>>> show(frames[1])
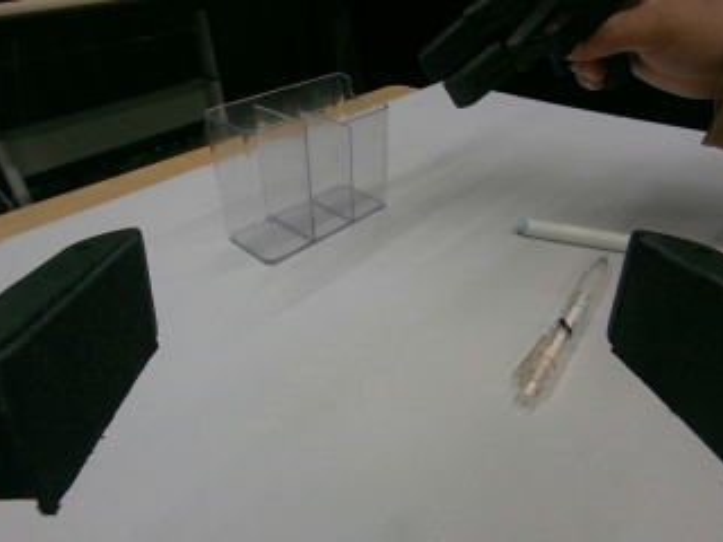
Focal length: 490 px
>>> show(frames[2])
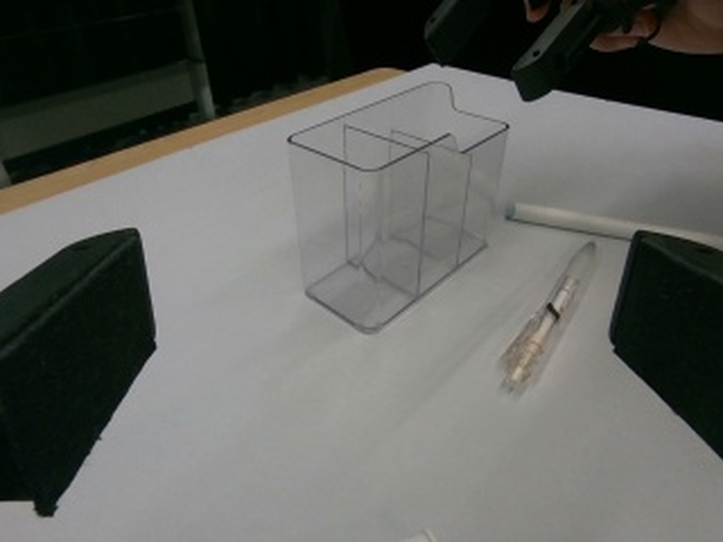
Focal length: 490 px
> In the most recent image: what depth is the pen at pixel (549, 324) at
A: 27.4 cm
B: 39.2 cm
A
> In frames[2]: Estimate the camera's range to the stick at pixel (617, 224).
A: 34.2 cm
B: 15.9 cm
A
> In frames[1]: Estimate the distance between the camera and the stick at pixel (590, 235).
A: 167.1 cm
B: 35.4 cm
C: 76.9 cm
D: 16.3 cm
B
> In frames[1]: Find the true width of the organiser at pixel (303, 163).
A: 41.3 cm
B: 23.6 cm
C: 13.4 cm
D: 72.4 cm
C
